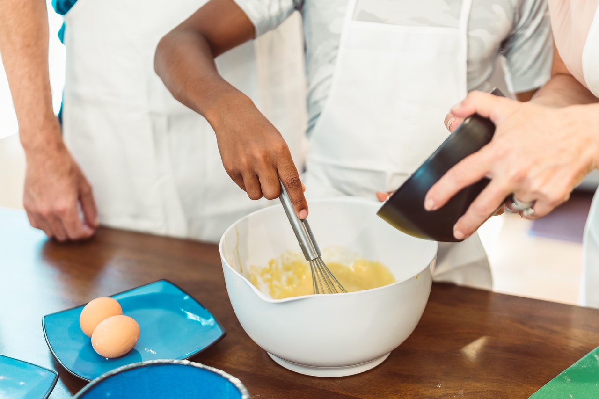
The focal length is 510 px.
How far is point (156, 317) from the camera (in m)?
0.757
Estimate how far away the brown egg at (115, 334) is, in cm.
69.8
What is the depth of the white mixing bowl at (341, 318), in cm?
62.7
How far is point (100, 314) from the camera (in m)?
0.748
